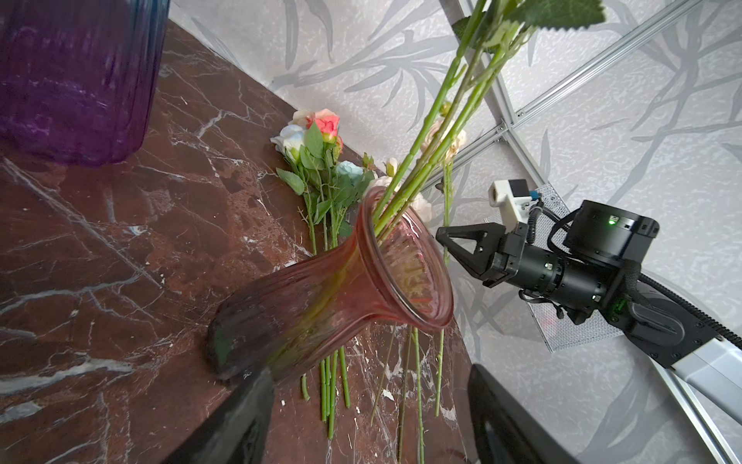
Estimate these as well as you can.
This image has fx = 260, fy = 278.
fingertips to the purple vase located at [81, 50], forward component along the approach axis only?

14.8 cm

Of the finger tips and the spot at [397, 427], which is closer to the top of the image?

the finger tips

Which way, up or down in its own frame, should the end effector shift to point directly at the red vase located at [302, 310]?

down

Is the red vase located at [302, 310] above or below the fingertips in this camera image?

above

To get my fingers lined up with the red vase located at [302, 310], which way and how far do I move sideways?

4.9 cm to the left

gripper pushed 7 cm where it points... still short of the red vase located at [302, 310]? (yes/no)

yes

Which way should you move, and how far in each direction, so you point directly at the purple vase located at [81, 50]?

19.2 cm to the left / 11.1 cm up

